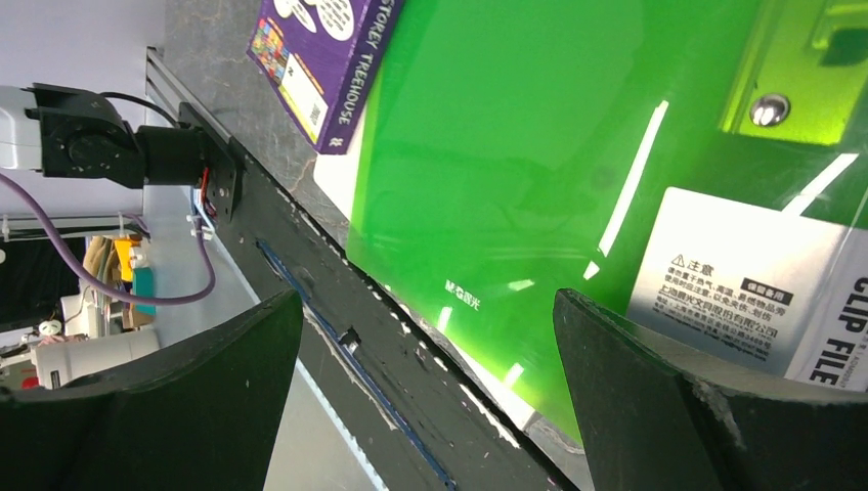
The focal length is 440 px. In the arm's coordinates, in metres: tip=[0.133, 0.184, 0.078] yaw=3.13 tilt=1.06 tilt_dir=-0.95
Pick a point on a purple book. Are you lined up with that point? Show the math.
Purple book: pixel (320, 38)
Where the gripper would land if lowered vertically: (514, 278)
Offset right in the picture ≈ -0.144 m
Offset up in the picture ≈ 0.129 m
Picture right, in the arm's axes = (cos(yaw), sin(yaw)) = (cos(3.13), sin(3.13)) = (-1.000, 0.012)
Picture up, in the arm's axes = (-sin(yaw), cos(yaw)) = (-0.012, -1.000)
Move = offset right × picture right + offset up × picture up = -0.144 × (-1.000, 0.012) + 0.129 × (-0.012, -1.000) = (0.142, -0.131) m
Goal = tip + move = (0.133, 0.184) + (0.142, -0.131) = (0.275, 0.053) m
Length of the move = √(0.142² + (-0.131)²) = 0.193 m
Lined up (within 0.02 m)? 0.193 ≥ 0.02, so no
